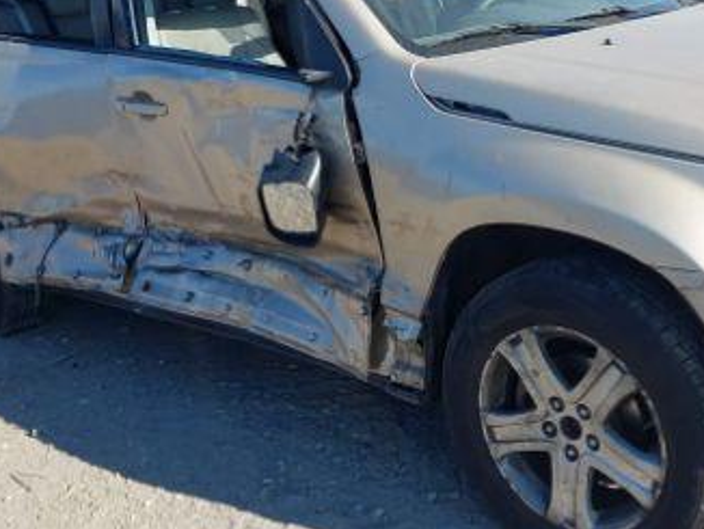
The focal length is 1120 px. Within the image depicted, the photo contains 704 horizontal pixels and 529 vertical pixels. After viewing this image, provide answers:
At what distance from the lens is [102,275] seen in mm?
4215

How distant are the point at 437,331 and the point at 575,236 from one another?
22.9 inches

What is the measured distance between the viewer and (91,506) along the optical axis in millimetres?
3559

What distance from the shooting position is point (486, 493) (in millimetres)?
3129

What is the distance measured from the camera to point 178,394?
424 cm

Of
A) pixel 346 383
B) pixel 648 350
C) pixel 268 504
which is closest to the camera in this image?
pixel 648 350

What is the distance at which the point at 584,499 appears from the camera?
2916 millimetres

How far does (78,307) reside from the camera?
17.2 ft

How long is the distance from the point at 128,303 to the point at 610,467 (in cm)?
201

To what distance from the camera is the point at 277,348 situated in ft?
12.0

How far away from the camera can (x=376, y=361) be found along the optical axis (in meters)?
3.32

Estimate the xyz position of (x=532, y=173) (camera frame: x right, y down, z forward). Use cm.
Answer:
(45, -23, 275)

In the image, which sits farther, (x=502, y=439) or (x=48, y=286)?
(x=48, y=286)

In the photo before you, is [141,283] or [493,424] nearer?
[493,424]

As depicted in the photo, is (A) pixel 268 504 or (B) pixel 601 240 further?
(A) pixel 268 504

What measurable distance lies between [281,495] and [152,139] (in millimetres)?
1275

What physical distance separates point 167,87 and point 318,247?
31.0 inches

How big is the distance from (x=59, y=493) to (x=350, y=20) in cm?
174

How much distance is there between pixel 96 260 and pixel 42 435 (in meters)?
0.66

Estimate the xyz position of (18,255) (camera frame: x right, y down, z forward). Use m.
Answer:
(-1.33, -0.04, 4.59)

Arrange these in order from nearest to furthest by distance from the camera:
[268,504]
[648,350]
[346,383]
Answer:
[648,350] < [268,504] < [346,383]

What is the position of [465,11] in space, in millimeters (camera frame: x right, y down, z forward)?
(354, -792, 3445)

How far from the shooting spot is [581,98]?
2758mm
